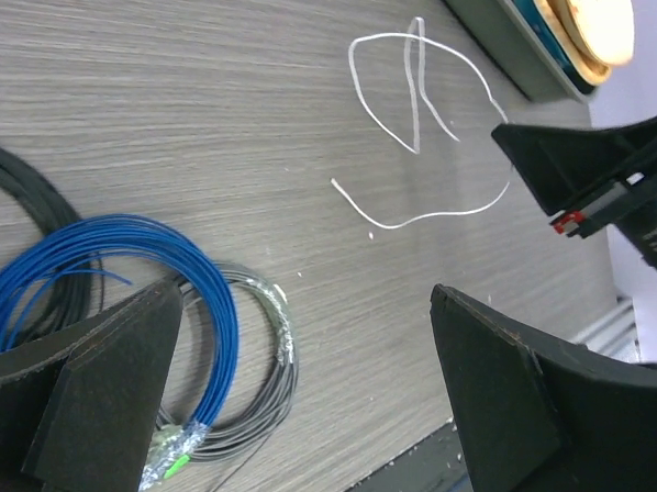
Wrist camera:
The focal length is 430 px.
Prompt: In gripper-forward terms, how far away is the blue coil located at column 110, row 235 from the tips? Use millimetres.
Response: Approximately 62 mm

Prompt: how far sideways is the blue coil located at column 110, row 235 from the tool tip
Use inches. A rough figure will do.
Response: Left by 4 in

